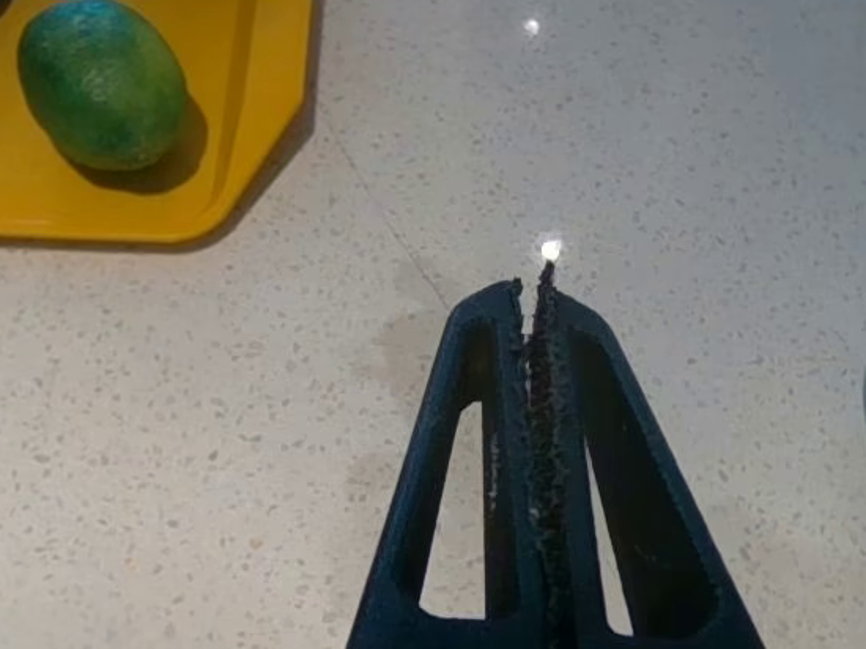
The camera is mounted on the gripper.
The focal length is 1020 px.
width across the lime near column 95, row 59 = 6 centimeters.
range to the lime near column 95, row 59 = 39 centimeters.
